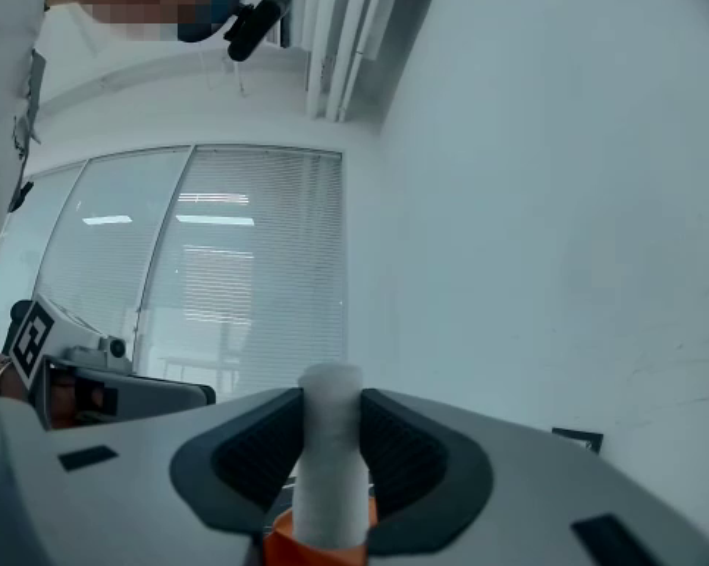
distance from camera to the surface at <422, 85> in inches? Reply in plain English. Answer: About 36 inches.
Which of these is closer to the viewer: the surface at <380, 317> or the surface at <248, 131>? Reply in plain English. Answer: I'd say the surface at <380, 317>.
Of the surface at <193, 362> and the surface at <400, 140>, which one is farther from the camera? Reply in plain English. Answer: I think the surface at <400, 140>.
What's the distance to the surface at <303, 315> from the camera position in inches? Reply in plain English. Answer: I'd say 43 inches.
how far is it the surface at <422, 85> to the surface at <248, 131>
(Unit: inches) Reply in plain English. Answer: It comes to 48 inches.
